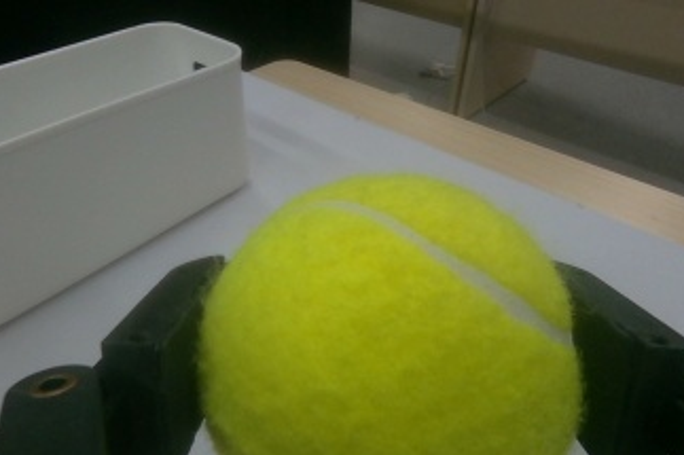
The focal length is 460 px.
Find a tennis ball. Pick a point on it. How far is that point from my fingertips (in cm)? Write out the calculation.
Where the fingertips would meet: pixel (370, 280), depth ≈ 11.2 cm
Tennis ball: pixel (388, 360), depth ≈ 6.1 cm
Forward = object depth - fingertip depth = 6.1 - 11.2 = -5.1 cm
Right of the fingertips ≈ -0.2 cm
Down from the fingertips ≈ 0.8 cm
Straight-line distance = √(forward² + right² + down²) = √((-5.1)² + (-0.2)² + 0.8²) = 5.2 cm
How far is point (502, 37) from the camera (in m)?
1.533
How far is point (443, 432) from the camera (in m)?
0.061
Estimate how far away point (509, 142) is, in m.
0.425
